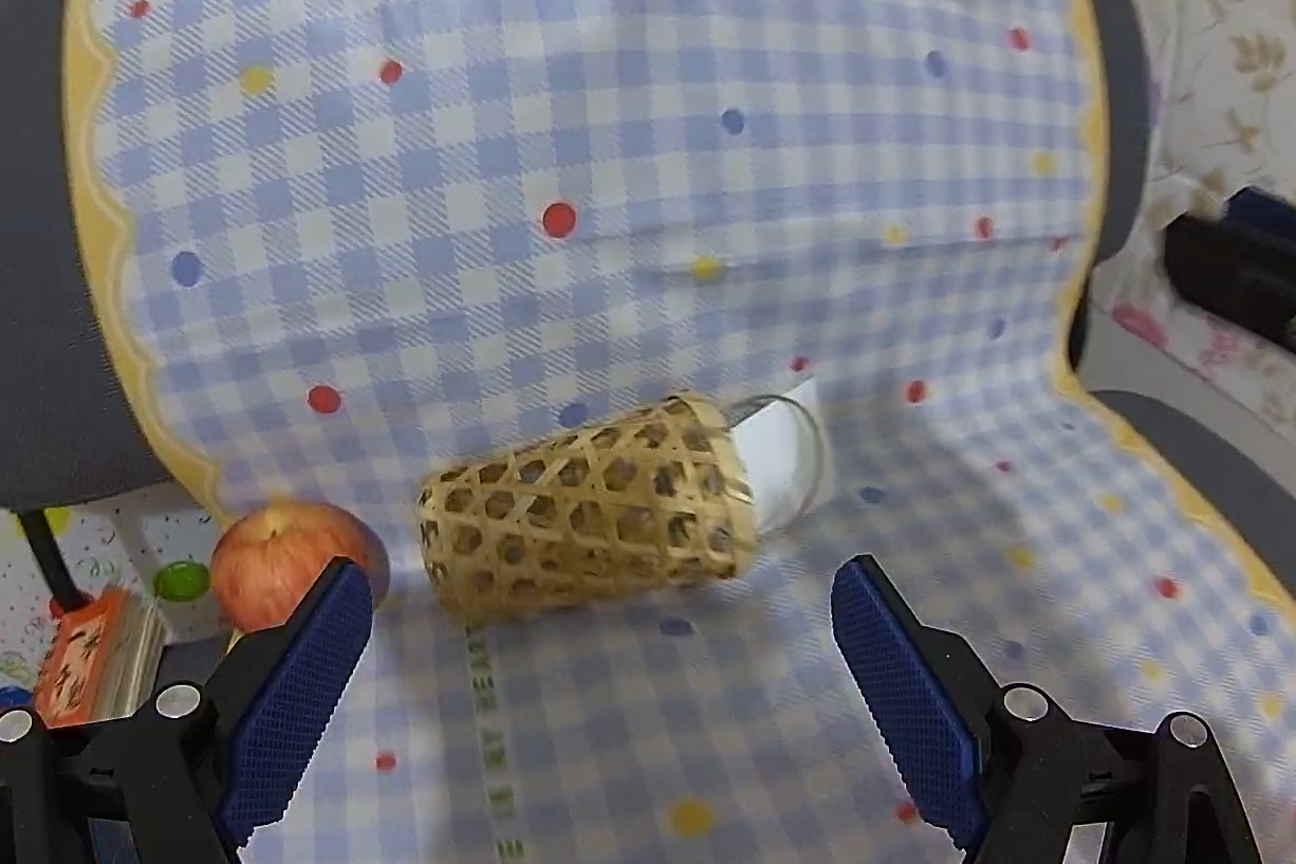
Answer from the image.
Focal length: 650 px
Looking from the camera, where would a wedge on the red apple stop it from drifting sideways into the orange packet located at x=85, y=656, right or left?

left

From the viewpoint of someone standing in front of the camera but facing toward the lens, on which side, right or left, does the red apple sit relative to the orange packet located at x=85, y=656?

left

